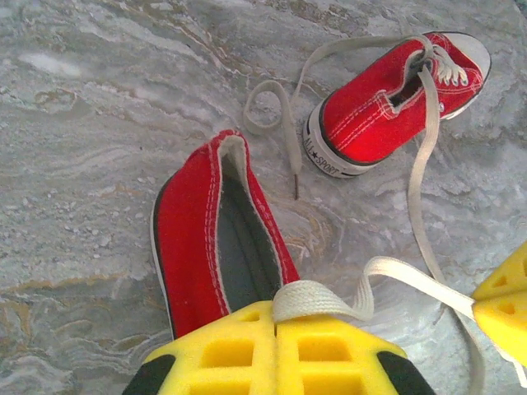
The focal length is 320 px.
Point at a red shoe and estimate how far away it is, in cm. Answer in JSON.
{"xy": [222, 258], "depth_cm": 14.8}
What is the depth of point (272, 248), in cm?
15.0
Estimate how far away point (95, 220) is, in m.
0.180
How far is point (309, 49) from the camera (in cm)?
29.6
